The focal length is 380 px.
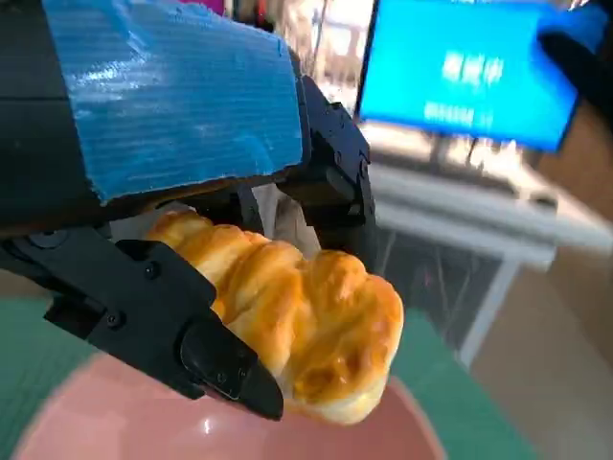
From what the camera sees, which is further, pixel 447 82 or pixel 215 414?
pixel 447 82

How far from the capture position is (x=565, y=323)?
1775mm

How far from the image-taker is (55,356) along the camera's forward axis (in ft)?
1.03

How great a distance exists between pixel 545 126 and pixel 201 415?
1068 millimetres

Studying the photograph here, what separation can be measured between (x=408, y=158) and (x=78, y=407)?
1.00 m

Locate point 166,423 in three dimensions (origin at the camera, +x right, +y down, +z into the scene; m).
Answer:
(-0.085, 0.117, 0.229)

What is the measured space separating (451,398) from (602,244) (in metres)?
0.73

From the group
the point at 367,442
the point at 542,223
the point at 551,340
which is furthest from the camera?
the point at 551,340

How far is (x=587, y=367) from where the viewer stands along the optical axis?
4.918ft

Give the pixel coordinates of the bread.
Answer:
(298, 331)

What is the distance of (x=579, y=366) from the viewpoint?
149.8cm

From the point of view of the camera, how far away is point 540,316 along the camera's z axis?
70.58 inches

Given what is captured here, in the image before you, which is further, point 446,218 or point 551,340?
point 551,340

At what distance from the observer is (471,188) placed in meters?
0.98

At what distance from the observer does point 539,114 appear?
37.67 inches

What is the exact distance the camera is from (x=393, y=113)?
1.07 m

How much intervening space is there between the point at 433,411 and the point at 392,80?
925 mm

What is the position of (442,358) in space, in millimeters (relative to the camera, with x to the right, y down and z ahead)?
(151, 140, 413)
